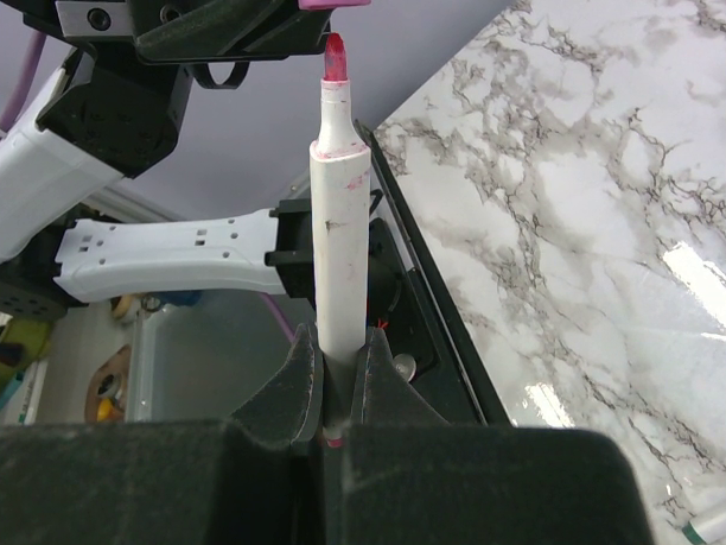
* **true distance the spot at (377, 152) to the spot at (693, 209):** 368 mm.
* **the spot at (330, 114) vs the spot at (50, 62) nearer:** The spot at (330, 114).
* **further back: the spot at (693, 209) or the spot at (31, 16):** The spot at (693, 209).
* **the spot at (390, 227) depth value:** 534 mm.
